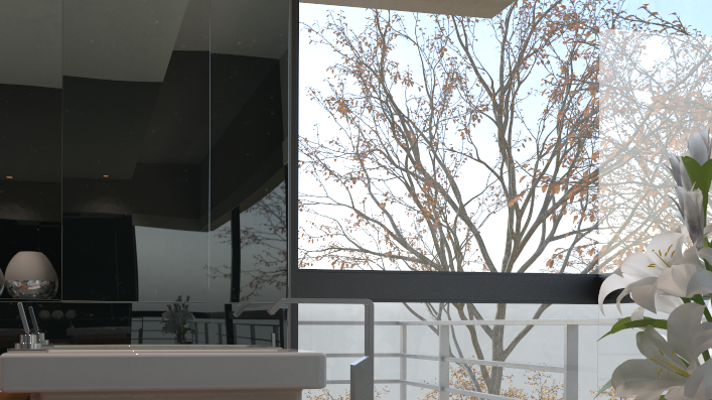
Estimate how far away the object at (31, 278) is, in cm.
245.9
